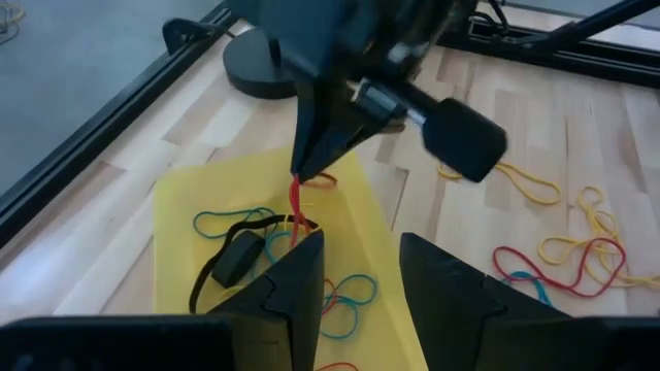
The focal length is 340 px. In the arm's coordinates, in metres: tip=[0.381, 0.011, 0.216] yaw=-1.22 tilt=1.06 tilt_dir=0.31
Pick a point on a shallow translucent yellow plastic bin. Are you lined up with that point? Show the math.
Shallow translucent yellow plastic bin: at (239, 183)
Where the gripper would land, going straight down: below the image
Gap right in the image ≈ -0.097 m
Gap up in the image ≈ 0.172 m
Image right, in the arm's axes = (cos(yaw), sin(yaw)) = (cos(-1.22), sin(-1.22)) = (0.344, -0.939)
Image up, in the arm's axes = (-sin(yaw), cos(yaw)) = (0.939, 0.344)
Move = gap right × image right + gap up × image up = -0.097 × (0.344, -0.939) + 0.172 × (0.939, 0.344) = (0.128, 0.150) m
Target = tip + move = (0.381, 0.011) + (0.128, 0.150) = (0.509, 0.161) m
Distance to move = √(0.128² + 0.150²) = 0.197 m
Lined up (within 0.02 m)? 0.197 ≥ 0.02, so no
